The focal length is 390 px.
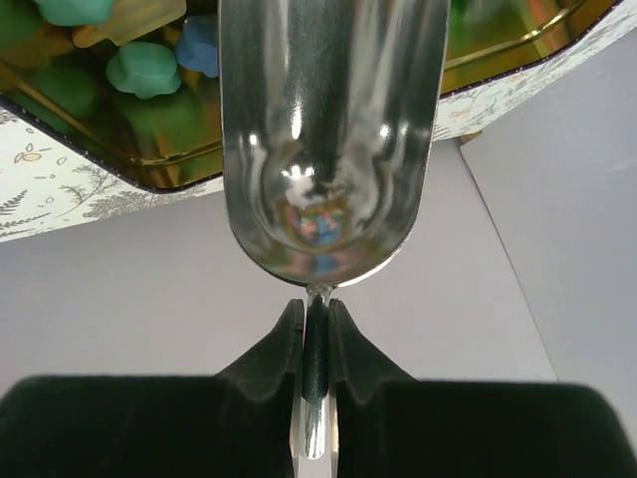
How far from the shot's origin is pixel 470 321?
1.625 feet

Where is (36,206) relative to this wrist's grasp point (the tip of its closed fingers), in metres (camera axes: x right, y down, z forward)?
(-0.172, -0.042, 0.088)

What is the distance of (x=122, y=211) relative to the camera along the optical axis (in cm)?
30.4

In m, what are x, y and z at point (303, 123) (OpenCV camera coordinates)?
(-0.005, -0.034, 0.112)

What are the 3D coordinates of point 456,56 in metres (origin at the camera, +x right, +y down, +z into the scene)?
(0.074, -0.101, 0.210)

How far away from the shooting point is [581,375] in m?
0.502

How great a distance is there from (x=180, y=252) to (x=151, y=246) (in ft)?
0.084

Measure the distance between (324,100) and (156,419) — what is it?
94 millimetres

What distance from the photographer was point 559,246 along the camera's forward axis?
0.479 metres

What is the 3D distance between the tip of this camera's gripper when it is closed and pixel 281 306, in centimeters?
25.4

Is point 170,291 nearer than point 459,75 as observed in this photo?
No

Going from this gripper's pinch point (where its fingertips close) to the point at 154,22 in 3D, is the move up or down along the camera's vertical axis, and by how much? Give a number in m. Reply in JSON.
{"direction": "up", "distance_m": 0.091}

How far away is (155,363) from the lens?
0.340 metres

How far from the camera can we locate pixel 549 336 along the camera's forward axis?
52.5cm

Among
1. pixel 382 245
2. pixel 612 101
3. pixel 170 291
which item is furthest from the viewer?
pixel 612 101

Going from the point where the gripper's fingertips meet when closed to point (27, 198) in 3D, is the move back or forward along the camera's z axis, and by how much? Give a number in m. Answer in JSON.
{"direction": "forward", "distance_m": 0.074}

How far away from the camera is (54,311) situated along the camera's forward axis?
316 millimetres

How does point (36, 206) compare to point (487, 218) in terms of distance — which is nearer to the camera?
point (36, 206)

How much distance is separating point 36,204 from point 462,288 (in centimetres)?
45.1

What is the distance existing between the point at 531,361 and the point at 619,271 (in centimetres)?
16.4

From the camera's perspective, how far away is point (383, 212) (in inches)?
4.54

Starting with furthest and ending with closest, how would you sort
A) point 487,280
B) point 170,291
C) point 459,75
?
point 487,280
point 170,291
point 459,75

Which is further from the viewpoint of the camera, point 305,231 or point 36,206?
point 36,206

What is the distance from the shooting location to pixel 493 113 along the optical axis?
45.7 cm

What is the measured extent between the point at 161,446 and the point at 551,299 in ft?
1.891

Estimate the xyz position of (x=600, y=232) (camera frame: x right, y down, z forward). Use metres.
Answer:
(0.318, -0.012, 0.436)

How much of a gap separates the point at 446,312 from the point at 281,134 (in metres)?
0.421
